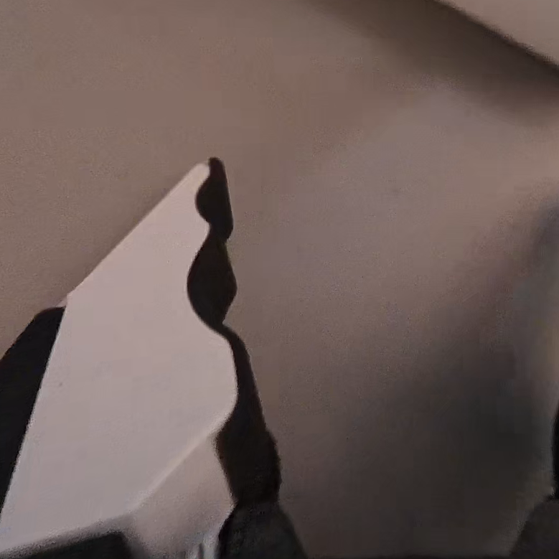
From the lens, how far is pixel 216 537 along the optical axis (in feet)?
0.273

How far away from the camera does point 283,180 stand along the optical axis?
16.8 cm

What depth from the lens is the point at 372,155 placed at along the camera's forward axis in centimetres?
16.2

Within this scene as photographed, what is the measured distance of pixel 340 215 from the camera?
0.162 metres

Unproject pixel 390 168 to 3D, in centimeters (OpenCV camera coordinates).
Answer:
(3.3, -3.3, 16.0)

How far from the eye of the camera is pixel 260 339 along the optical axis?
0.162 m

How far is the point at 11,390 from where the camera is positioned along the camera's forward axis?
0.286 ft

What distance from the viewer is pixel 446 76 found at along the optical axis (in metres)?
0.160

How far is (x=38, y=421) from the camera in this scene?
8.2 cm

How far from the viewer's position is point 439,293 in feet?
0.495
